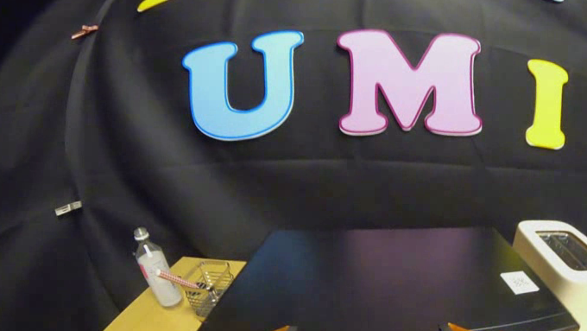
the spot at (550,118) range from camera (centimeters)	53
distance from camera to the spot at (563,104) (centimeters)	52
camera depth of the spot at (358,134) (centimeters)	64
